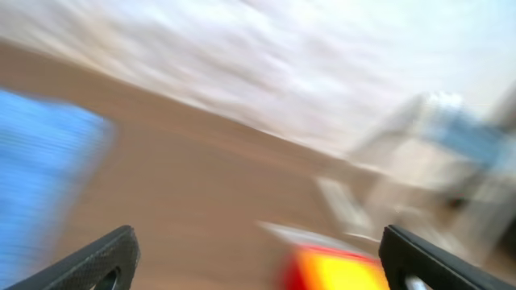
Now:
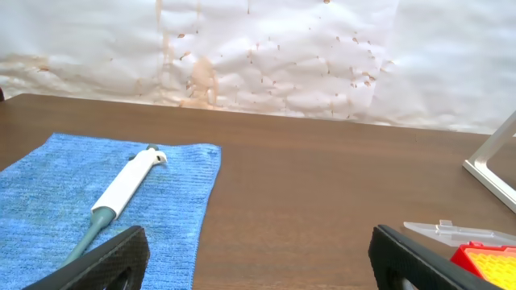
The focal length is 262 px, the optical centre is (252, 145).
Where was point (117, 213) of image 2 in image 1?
out of view
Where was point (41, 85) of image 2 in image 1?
out of view
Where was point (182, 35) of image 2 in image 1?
out of view
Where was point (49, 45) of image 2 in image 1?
out of view
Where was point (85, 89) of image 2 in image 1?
out of view
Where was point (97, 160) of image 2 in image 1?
out of view
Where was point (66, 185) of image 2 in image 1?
out of view
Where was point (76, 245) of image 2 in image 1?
out of view
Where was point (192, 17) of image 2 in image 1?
out of view
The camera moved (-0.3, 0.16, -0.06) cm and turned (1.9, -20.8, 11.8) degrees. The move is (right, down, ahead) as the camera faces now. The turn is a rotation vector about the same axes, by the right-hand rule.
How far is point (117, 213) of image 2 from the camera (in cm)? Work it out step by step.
Same point in image 1: out of view, so can't triangulate
Estimated depth ≈ 30.3 cm
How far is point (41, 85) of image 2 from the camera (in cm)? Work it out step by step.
Same point in image 1: out of view, so can't triangulate
Estimated depth ≈ 60.5 cm
